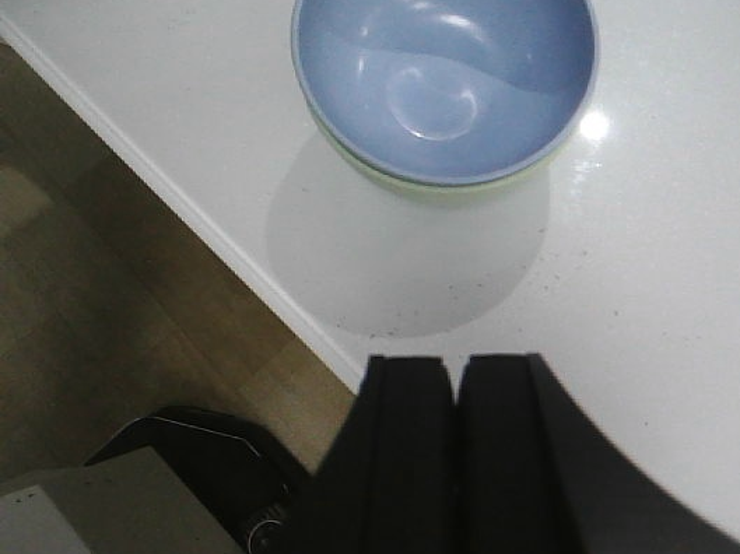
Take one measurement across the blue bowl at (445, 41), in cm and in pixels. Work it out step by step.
Real size ≈ 13.6 cm
Edges: (293, 46), (595, 46)
Apparent size = 595 - 293 = 302 px
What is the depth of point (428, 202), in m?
0.36
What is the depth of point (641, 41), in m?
0.41
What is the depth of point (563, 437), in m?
0.09
